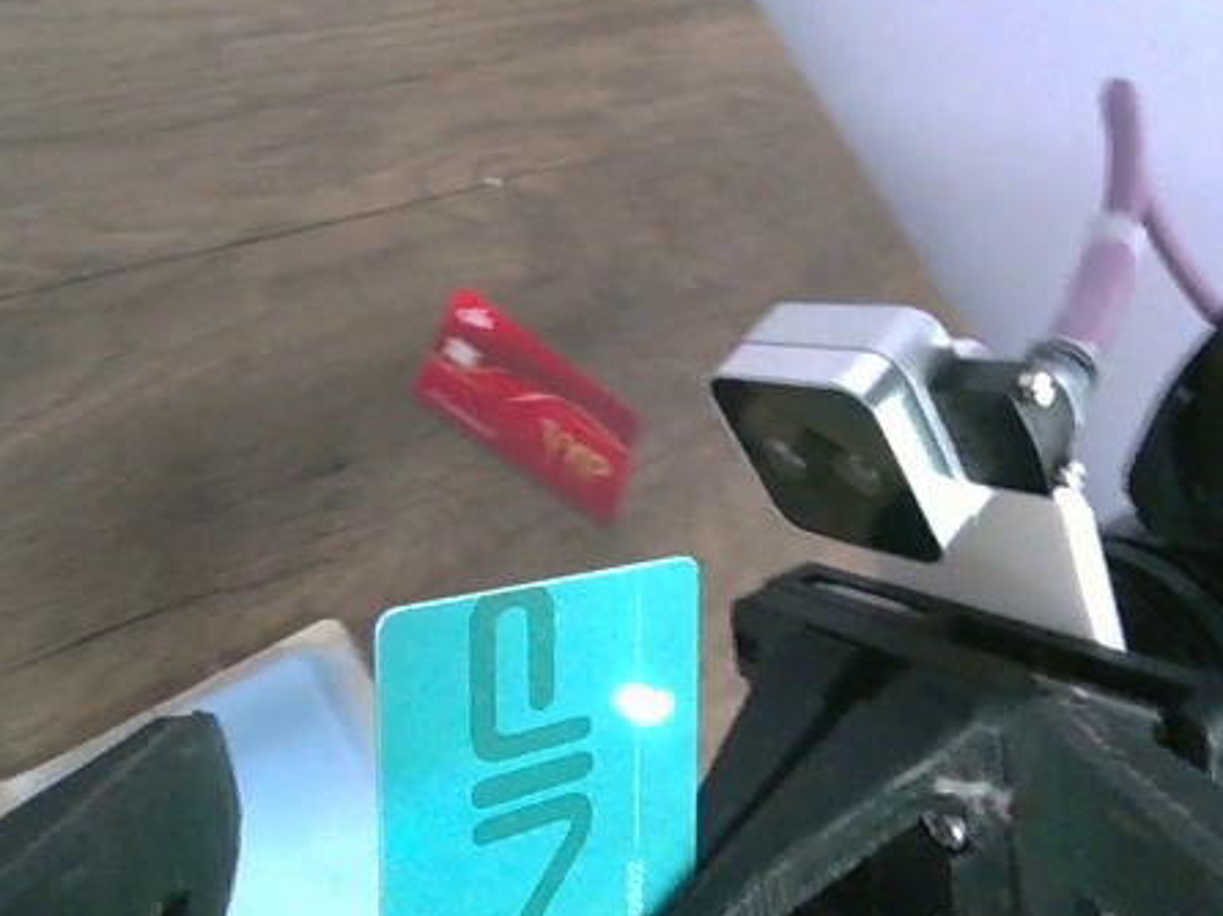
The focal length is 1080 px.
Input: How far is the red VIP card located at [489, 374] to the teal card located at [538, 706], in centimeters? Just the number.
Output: 22.5
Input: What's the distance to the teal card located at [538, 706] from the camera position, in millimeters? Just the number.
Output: 152
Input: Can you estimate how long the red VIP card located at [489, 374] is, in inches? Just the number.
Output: 3.4
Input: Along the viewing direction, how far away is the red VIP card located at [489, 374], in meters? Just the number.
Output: 0.370
